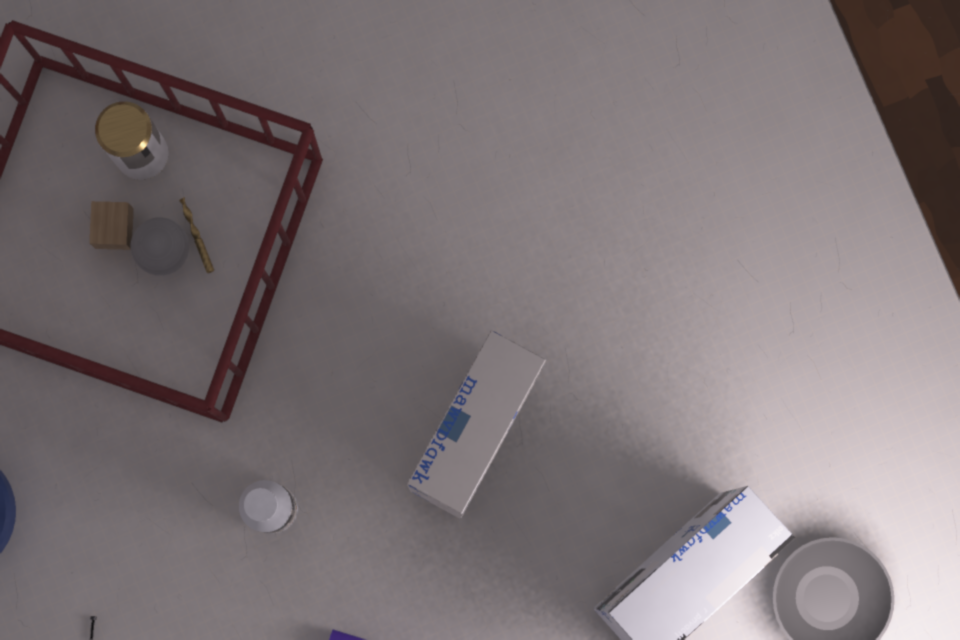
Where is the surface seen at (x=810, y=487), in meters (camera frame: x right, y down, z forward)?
(0.323, 0.164, 2.198)

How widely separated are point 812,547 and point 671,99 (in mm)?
464

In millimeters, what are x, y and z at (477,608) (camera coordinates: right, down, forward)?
(-2, 280, 2181)

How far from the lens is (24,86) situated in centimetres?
222.0

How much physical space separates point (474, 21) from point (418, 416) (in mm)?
399

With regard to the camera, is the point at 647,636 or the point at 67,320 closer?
the point at 647,636

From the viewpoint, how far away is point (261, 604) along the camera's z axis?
7.146ft

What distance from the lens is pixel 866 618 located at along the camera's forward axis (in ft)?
7.12

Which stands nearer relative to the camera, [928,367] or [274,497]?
[274,497]

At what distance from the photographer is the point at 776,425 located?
2.20 meters

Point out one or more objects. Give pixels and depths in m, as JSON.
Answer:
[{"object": "box", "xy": [475, 424], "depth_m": 1.982}, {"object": "can", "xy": [131, 140], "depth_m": 2.090}]

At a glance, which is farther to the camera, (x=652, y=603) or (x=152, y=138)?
(x=152, y=138)

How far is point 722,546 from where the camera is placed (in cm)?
198.1

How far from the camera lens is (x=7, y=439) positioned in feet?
7.19

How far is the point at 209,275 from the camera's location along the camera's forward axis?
7.257ft

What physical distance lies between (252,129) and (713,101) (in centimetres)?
45.9

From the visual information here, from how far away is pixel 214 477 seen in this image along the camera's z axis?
7.187 ft

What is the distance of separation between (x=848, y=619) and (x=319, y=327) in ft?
1.93
